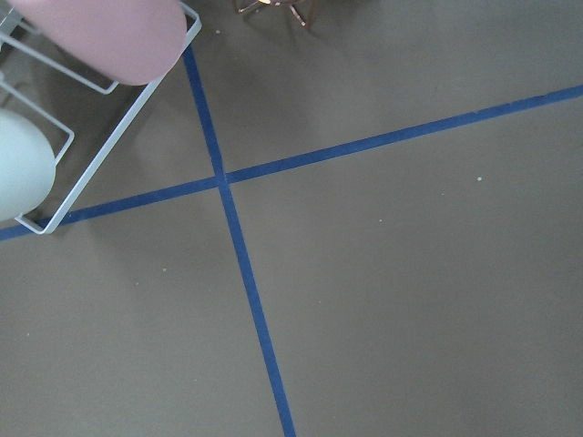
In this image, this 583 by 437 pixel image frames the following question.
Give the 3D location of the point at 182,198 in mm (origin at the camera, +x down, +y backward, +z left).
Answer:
(-19, -356, 92)

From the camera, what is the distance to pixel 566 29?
13.67 inches

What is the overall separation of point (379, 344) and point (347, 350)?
0.028 m

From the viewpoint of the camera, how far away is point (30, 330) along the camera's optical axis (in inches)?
14.38

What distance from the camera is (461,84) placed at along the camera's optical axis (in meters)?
0.350

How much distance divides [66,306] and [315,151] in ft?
0.824

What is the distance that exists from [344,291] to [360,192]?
86mm

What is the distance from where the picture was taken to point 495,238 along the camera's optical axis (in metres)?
0.360

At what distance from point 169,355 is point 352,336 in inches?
6.28

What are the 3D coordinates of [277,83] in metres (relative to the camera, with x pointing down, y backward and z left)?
(-0.114, -0.350, 0.012)

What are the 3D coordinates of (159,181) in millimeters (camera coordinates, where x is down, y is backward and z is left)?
(-33, -355, 111)

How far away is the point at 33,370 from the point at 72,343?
0.043 metres

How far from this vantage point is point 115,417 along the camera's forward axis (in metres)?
0.372

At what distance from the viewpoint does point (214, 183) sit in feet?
1.171

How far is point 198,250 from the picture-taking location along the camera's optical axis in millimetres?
360

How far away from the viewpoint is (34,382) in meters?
0.369

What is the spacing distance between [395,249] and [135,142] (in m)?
0.237

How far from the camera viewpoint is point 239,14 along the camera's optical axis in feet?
1.133
